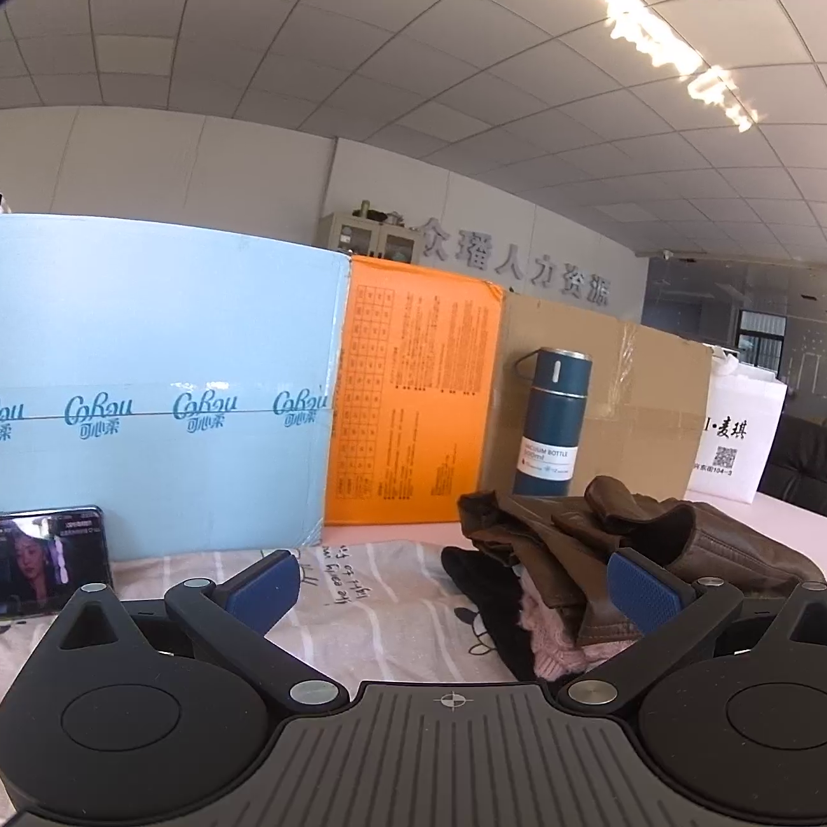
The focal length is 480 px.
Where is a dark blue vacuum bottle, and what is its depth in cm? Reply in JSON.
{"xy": [553, 423], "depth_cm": 52.1}
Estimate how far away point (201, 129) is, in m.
2.89
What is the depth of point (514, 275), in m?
4.88
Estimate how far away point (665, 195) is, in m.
3.69
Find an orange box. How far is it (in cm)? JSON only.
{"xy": [416, 395], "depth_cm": 51.5}
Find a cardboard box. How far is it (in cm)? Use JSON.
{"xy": [632, 395], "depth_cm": 65.3}
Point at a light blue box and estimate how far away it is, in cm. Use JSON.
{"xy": [136, 382], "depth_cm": 28.6}
